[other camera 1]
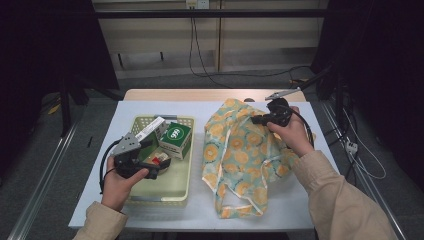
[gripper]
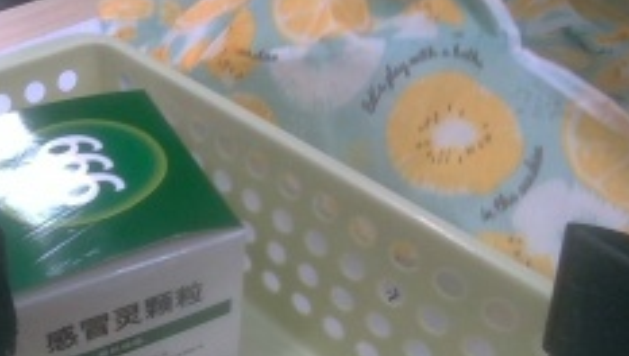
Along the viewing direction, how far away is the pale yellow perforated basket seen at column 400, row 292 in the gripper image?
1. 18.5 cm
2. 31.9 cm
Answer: 1. 18.5 cm
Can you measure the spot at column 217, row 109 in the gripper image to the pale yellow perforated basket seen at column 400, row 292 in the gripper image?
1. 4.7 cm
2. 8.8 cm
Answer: 2. 8.8 cm
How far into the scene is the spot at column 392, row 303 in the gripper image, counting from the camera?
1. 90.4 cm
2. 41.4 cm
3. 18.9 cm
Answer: 3. 18.9 cm
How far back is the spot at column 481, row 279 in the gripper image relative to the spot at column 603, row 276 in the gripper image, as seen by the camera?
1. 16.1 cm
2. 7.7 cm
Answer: 2. 7.7 cm
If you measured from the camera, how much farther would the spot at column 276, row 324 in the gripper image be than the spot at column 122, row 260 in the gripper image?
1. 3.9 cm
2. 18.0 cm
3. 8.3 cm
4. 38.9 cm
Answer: 3. 8.3 cm
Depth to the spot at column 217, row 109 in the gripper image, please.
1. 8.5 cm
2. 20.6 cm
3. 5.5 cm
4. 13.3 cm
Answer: 2. 20.6 cm
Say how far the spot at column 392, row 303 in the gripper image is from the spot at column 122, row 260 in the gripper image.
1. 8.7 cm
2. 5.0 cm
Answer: 1. 8.7 cm
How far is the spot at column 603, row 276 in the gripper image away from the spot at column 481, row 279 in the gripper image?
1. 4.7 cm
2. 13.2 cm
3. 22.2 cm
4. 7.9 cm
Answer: 4. 7.9 cm
